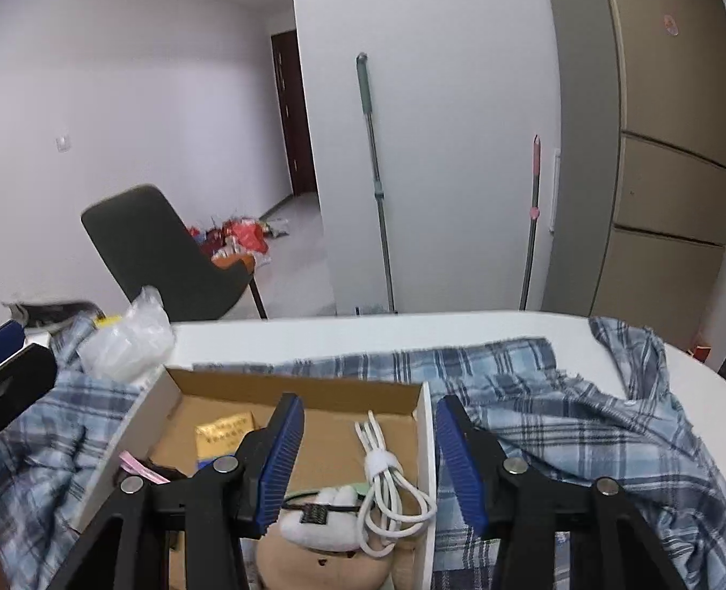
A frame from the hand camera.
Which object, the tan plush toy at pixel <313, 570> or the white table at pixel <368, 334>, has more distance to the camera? The white table
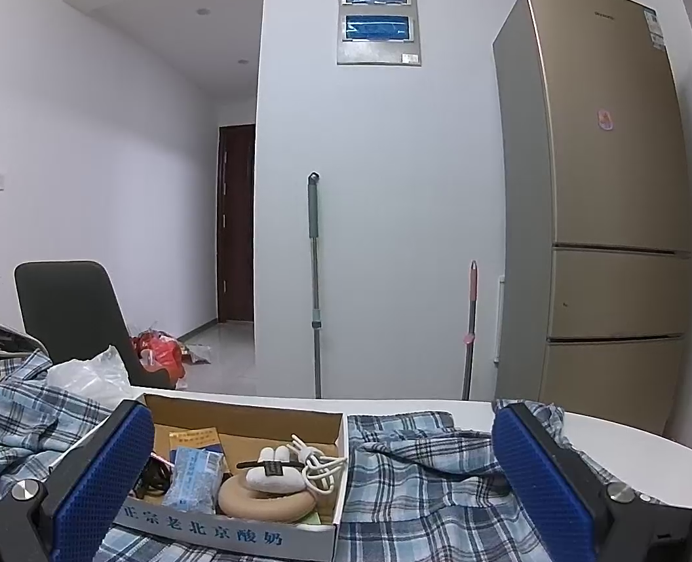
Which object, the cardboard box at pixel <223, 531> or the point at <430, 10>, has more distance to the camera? The point at <430, 10>
